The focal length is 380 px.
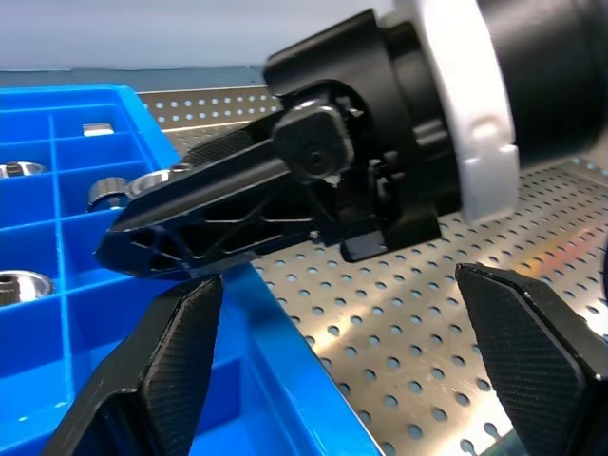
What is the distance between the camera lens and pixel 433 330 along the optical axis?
0.860 ft

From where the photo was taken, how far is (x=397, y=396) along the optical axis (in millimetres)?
222

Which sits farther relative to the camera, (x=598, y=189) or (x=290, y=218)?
(x=598, y=189)

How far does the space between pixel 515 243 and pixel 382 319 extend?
183 mm

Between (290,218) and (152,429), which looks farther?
(290,218)

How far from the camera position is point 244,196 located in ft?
0.314

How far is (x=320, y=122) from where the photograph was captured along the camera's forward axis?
81 mm

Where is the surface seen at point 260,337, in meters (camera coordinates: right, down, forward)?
(-0.014, 0.035, 0.120)

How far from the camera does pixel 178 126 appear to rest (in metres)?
0.450

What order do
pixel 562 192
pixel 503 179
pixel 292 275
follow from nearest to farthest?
pixel 503 179 → pixel 292 275 → pixel 562 192

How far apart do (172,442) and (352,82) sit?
8.2cm

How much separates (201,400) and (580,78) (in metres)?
0.111

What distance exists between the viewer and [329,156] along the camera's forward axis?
0.085 meters

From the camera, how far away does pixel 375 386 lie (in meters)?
0.226

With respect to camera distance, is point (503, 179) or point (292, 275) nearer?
point (503, 179)

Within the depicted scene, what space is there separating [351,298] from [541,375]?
0.688ft

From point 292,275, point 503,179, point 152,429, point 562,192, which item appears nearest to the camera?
point 152,429

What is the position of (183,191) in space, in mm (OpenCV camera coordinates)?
(-32, -10, 99)

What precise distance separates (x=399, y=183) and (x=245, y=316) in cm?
6.8

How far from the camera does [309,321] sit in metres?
0.257

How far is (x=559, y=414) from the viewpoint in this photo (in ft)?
0.213

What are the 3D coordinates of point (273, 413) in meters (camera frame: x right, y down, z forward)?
(-0.010, 0.058, 0.117)

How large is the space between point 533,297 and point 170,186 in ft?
0.297
